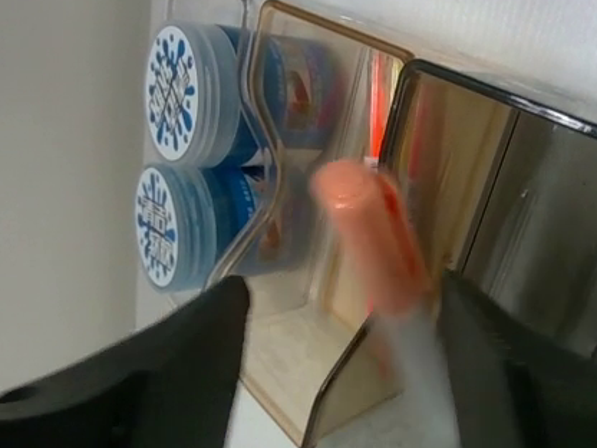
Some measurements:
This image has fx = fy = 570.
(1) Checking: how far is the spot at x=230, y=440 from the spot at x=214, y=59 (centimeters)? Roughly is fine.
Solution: about 29 cm
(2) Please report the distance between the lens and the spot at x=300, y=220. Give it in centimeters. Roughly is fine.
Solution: about 29 cm
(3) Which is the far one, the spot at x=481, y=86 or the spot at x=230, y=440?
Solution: the spot at x=230, y=440
